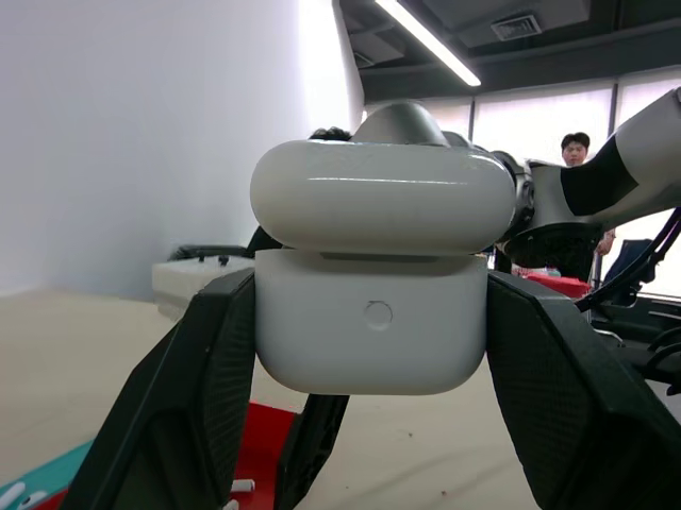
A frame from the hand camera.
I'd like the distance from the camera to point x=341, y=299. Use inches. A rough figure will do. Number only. 3
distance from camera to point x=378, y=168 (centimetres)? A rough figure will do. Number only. 8
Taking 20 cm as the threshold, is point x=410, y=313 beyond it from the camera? No
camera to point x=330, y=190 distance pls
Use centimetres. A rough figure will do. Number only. 8
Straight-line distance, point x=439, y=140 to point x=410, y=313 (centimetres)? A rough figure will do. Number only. 18
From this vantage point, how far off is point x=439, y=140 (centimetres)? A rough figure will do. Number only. 24
